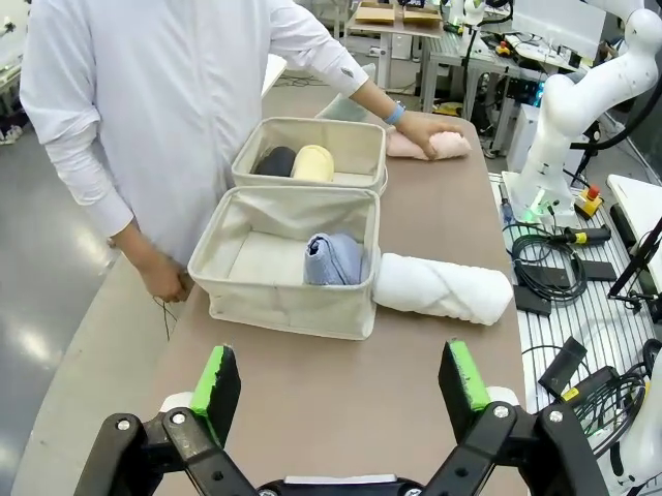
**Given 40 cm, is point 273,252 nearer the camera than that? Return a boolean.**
false

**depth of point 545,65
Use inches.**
About 75.9 in.

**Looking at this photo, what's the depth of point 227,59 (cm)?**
I'd estimate 60.3 cm.

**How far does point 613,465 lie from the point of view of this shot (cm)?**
About 38.1 cm.

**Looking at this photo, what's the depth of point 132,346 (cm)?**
That's 152.6 cm.

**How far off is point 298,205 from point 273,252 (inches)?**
4.2 in

